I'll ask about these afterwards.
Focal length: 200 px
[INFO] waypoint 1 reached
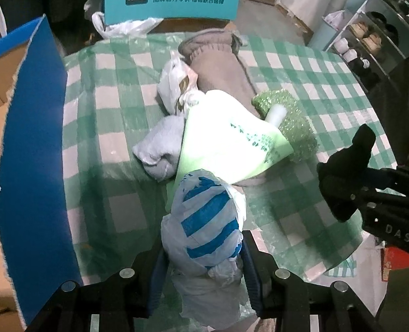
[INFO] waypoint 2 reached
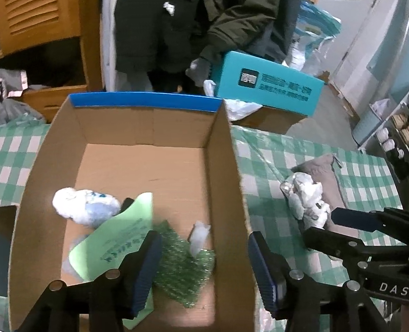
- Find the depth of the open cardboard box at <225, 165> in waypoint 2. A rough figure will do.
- Its depth is about 245 mm.
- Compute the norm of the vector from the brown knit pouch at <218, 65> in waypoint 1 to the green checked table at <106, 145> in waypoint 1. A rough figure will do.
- About 157 mm apart.
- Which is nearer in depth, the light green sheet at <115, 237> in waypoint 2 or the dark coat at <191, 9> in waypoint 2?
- The light green sheet is nearer the lens.
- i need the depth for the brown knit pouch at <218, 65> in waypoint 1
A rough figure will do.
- It's roughly 224 mm from the lens.
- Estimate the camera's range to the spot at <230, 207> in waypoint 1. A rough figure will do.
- About 91 mm.
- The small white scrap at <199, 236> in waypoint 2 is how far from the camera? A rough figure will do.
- 262 mm or so.
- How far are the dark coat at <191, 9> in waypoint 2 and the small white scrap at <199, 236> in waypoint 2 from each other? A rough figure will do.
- roughly 530 mm
